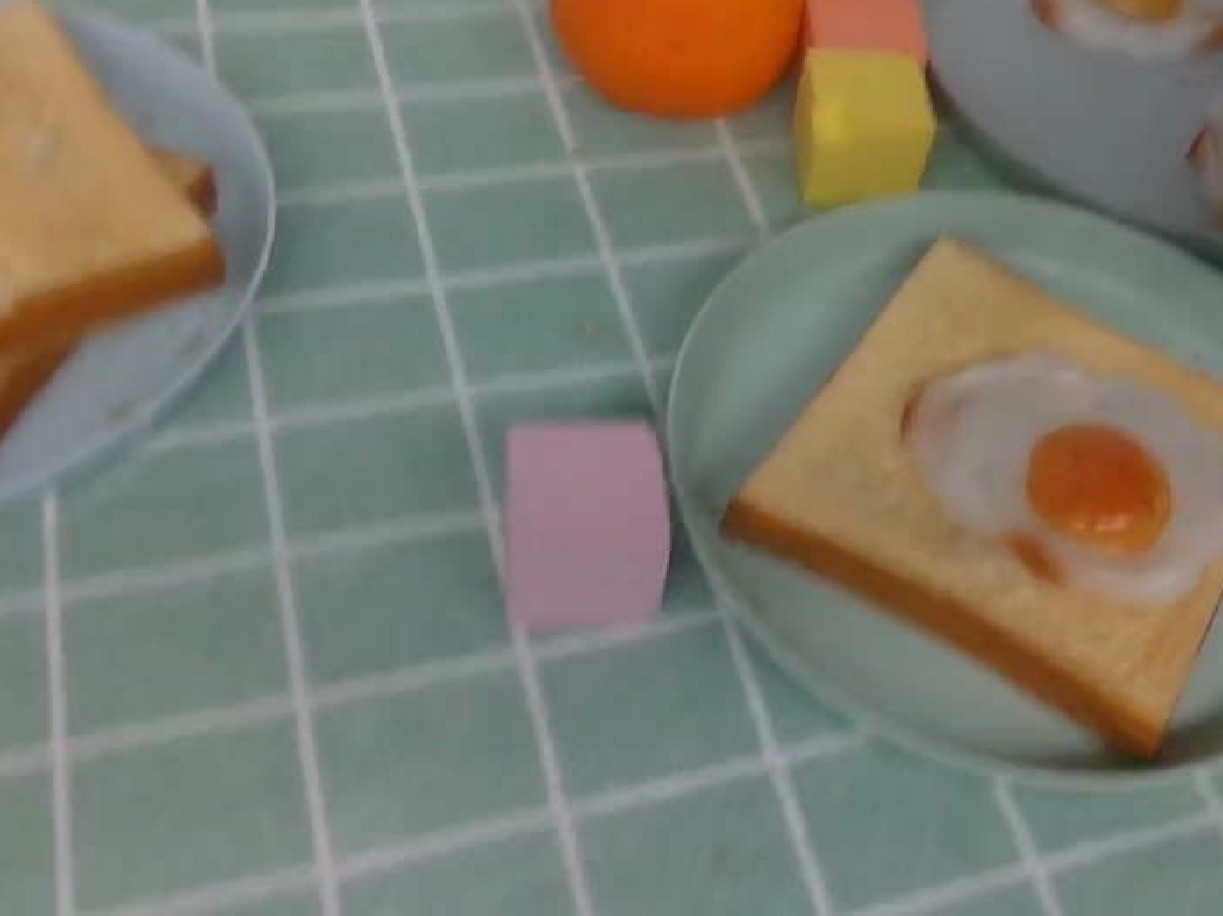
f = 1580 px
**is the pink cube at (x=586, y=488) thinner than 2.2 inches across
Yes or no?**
yes

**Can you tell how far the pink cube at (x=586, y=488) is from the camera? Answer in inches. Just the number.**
13.9

